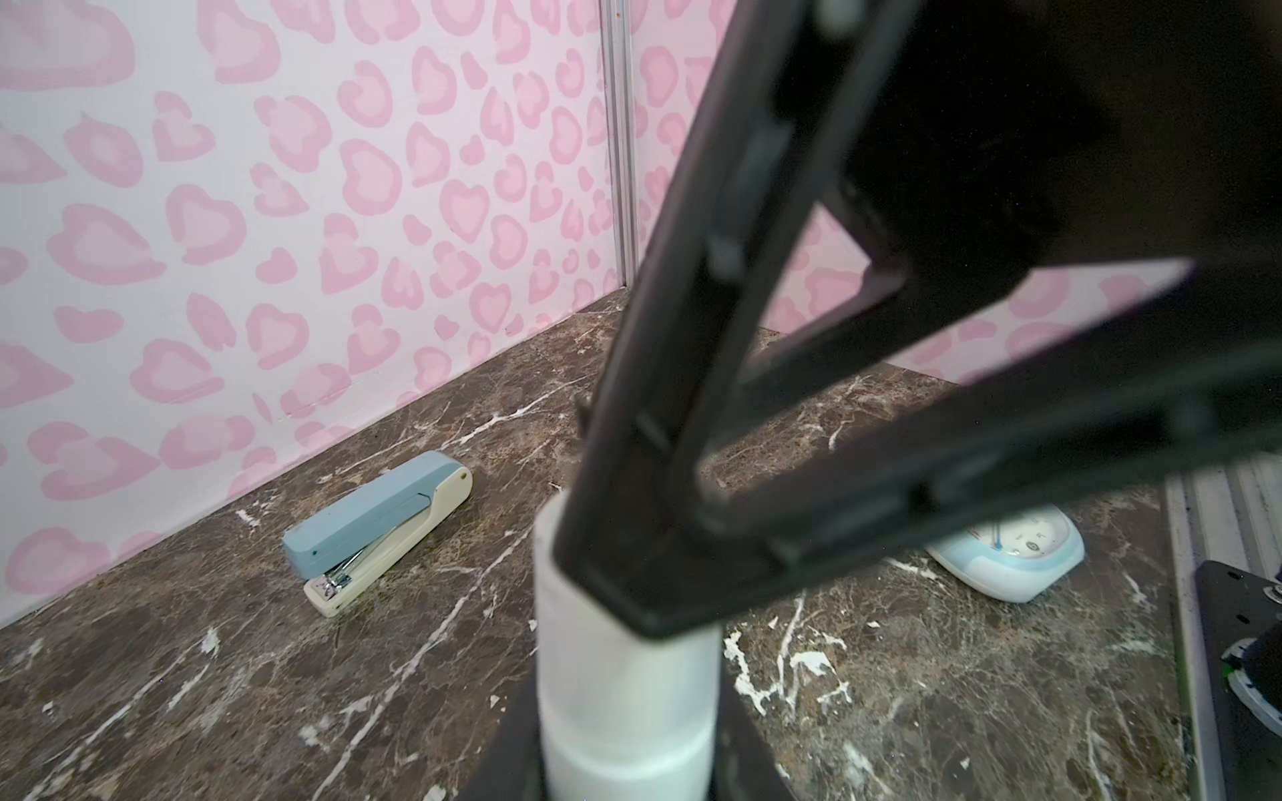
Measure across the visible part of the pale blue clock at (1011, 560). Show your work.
Actual size: about 8.9 cm
Edges: (958, 578), (1081, 538)
Size in the image = sqrt((1081 - 958)^2 + (578 - 538)^2) = 129 px
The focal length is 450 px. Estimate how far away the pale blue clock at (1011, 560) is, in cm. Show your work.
Distance = focal length * actual size / size in the image = 450 * 8.9 / 129 = 31.0 cm
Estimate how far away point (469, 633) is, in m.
0.339
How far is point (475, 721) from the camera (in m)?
0.293
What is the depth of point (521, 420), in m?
0.538
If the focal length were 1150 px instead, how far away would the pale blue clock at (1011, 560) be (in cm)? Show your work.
Distance = focal length * actual size / size in the image = 1150 * 8.9 / 129 = 79.3 cm
